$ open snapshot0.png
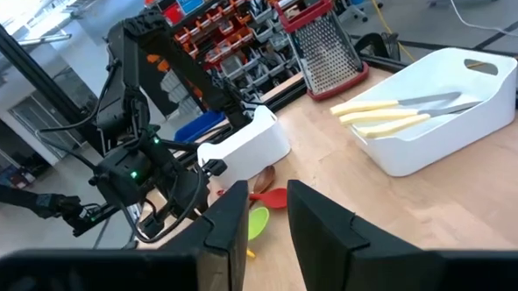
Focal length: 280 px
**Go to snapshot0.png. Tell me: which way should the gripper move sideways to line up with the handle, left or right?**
Right.

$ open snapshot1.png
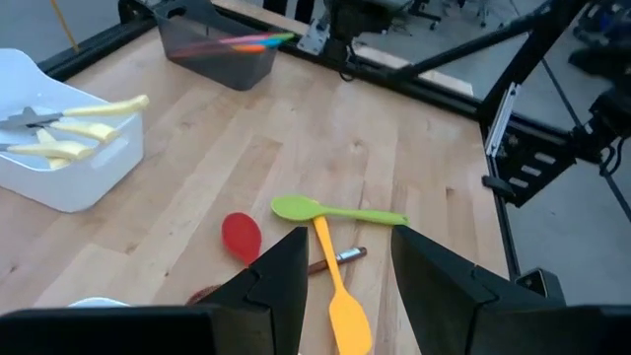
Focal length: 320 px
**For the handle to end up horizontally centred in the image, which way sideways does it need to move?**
Right.

